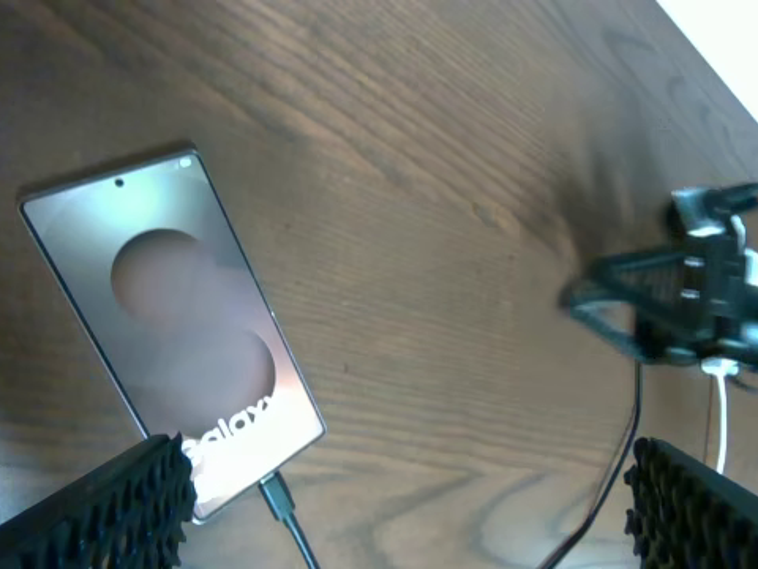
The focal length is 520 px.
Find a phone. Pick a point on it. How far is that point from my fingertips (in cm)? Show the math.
Where the fingertips would meet: at (417, 467), depth ≈ 9.5 cm
Phone: at (128, 226), depth ≈ 22.5 cm
Forward = object depth − fingertip depth = 22.5 − 9.5 = 13.0 cm
Right of the fingertips ≈ -12.9 cm
Down from the fingertips ≈ -6.0 cm
Distance = √(forward² + right² + down²) = √(13.0² + (-12.9)² + (-6.0)²) = 19.3 cm
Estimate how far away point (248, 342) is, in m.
0.26
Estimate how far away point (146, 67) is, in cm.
24.0
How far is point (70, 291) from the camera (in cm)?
21.3
